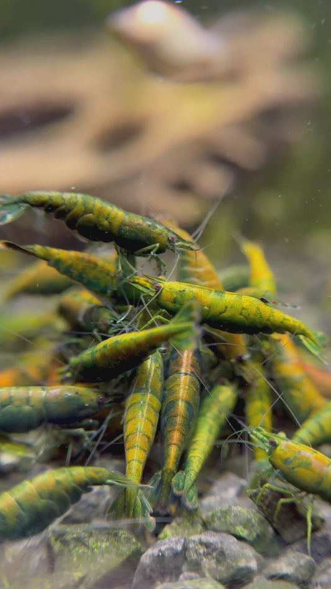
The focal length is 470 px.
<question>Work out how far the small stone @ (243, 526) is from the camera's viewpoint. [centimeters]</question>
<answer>around 5.1 centimeters</answer>
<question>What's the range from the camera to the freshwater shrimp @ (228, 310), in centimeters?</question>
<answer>around 6.1 centimeters</answer>
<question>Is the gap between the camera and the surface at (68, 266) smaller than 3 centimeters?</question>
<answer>no</answer>
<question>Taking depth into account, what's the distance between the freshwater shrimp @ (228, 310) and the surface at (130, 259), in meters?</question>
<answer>around 0.016 meters</answer>
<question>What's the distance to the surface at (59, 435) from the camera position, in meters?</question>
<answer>around 0.061 meters</answer>
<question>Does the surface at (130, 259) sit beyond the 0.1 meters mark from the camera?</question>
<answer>no</answer>
